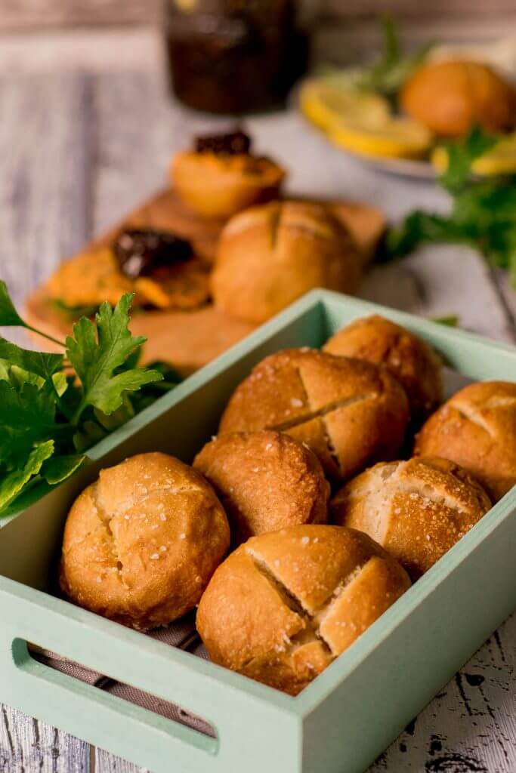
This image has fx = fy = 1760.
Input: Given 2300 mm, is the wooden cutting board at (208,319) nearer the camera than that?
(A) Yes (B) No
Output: (A) Yes
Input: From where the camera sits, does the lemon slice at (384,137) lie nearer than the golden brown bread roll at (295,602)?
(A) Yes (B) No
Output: (B) No
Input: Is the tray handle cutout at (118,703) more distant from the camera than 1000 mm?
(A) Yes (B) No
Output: (B) No
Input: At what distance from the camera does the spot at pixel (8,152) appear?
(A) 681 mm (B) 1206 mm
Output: (B) 1206 mm
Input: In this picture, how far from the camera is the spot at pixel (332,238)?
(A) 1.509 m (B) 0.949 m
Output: (B) 0.949 m
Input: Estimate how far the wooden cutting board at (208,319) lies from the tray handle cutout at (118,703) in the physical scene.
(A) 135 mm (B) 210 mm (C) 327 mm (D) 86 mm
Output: (C) 327 mm
